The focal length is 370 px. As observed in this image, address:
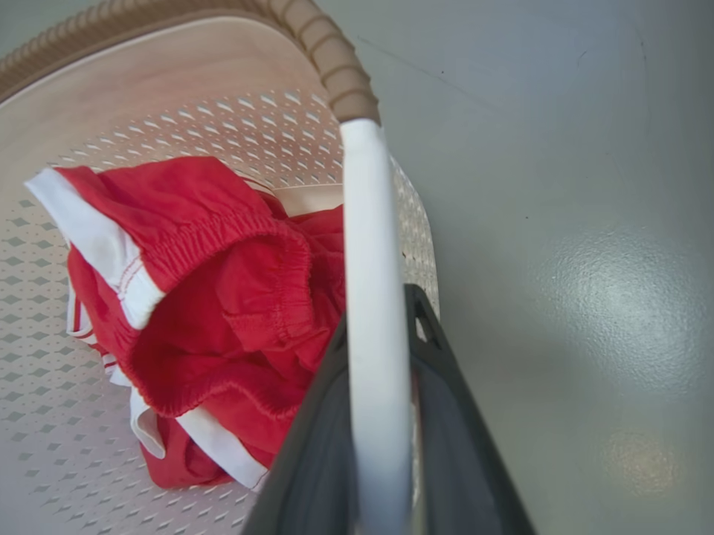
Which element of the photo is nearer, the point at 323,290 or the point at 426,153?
the point at 323,290

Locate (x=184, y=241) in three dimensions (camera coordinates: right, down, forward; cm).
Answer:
(-6.4, -1.0, 13.8)

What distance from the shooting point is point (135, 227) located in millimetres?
135

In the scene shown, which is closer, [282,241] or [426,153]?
[282,241]

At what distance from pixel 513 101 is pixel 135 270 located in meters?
0.239

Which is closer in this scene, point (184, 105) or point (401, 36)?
point (184, 105)

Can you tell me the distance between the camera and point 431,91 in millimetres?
257

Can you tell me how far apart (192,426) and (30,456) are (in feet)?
0.379

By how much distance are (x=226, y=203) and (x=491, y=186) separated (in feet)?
0.558

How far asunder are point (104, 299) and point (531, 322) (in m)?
0.226

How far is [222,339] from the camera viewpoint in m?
0.165

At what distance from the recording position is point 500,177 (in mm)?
236

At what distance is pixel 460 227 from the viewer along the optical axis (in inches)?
9.55

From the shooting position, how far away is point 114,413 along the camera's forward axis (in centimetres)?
24.6

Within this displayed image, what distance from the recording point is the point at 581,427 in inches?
8.20

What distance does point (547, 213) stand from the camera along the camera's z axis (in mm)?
223

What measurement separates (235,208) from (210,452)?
0.424 feet

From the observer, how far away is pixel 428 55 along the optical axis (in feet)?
0.851

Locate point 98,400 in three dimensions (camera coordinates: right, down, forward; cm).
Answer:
(-17.0, 8.8, 24.3)

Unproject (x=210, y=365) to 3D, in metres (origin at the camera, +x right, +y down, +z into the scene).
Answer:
(-0.066, 0.044, 0.167)

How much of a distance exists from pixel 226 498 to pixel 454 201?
229 mm
